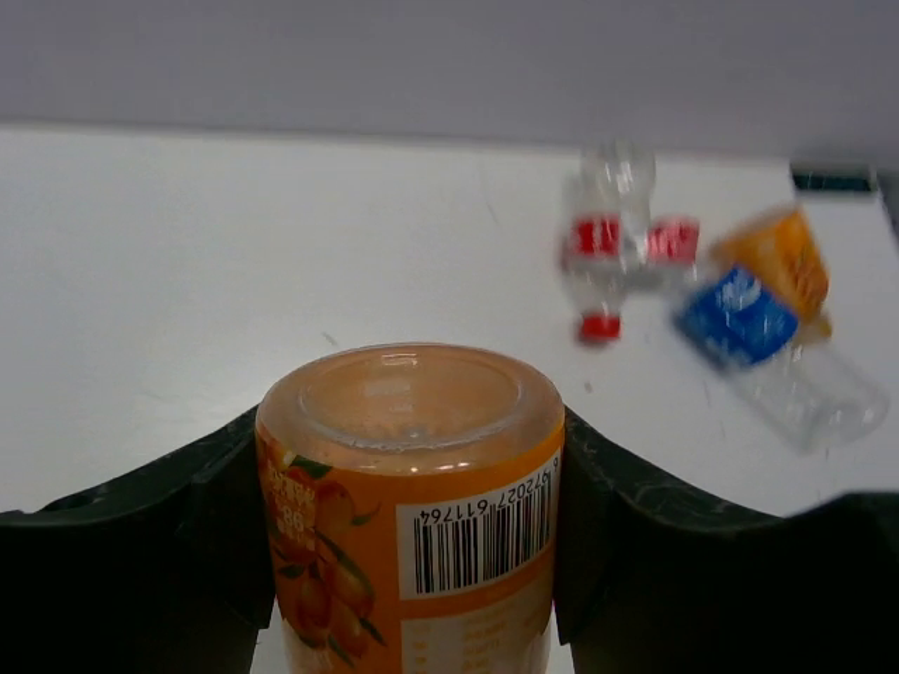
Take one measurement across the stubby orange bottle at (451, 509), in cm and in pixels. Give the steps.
Physical size ≈ 5.5 cm
Endpoints: (266, 509), (556, 509)
Size in pixels = 556 − 266 = 290 px
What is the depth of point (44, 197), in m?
0.38
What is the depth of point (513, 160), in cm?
48.2
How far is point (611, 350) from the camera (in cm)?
45.6
